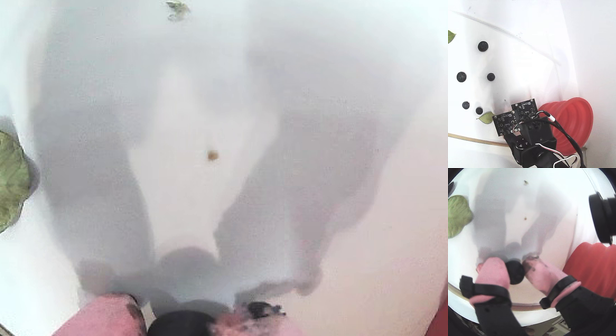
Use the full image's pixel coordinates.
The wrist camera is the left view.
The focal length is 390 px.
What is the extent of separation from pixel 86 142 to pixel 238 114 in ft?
0.163

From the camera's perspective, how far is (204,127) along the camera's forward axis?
0.129 m

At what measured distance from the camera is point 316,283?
0.125m

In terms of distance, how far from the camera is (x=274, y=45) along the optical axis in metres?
0.132

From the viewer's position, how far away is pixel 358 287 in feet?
0.414

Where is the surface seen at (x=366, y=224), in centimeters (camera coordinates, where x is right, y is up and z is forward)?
(4.5, -1.8, 12.8)

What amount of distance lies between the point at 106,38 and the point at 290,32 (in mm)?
58

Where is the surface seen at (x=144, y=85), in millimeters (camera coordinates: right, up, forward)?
(-26, 26, 128)

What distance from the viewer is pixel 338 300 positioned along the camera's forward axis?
4.95 inches

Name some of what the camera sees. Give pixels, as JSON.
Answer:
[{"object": "white sheet", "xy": [335, 82]}]

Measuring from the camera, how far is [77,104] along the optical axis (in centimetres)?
12.6

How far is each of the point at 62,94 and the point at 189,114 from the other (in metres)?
0.042

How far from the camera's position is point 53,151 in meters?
0.125

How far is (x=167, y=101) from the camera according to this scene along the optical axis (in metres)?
0.128

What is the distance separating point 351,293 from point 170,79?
9.0 centimetres
